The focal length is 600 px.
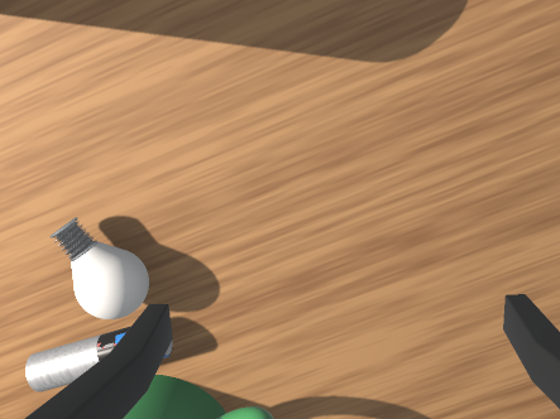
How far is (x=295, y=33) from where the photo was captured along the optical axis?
243 millimetres

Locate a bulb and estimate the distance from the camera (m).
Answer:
(103, 274), 0.255 m

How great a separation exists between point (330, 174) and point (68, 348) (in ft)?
0.477

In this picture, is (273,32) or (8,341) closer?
(273,32)

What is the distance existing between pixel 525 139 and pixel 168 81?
0.500 feet

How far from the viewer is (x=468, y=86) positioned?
9.57 inches

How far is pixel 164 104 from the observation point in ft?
0.845

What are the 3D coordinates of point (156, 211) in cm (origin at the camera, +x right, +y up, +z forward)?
(-5.5, -0.1, 27.3)

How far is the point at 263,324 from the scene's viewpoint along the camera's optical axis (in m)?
0.287

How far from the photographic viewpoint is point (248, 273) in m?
0.279

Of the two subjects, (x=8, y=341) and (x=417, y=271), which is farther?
(x=8, y=341)

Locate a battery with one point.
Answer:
(71,360)

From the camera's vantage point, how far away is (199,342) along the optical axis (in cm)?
29.3

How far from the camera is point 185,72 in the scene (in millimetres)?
252

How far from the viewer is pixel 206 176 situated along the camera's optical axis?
266mm

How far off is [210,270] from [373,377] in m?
0.095

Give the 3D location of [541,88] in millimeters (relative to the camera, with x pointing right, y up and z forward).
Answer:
(108, 50, 241)

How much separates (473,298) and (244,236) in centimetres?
11.0
